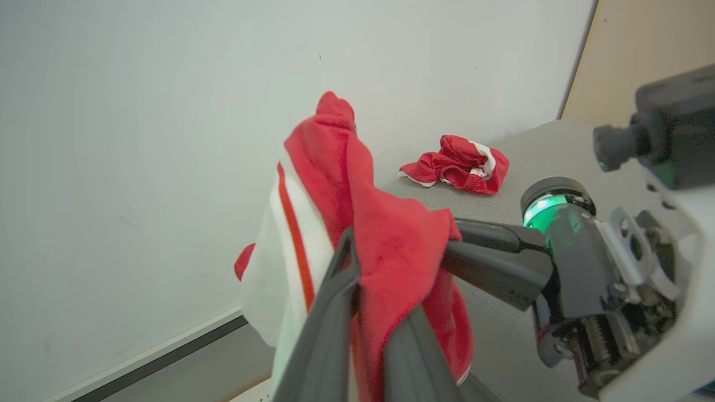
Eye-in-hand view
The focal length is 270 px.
**Farther one, the point at <559, 147> or the point at <144, 179>?**
the point at <559, 147>

**What's the extra depth of the point at <562, 167> beyond the point at <306, 62>?**
9.9 centimetres

**Compare the depth of the point at <119, 373> and the point at <527, 324>; which is closer to the camera?**
the point at <527, 324>

**Say the depth of the point at <170, 373>.**
61.8 centimetres

**What's the straight distance from the point at <170, 373> over to the point at <527, 324>?**
75.5 centimetres

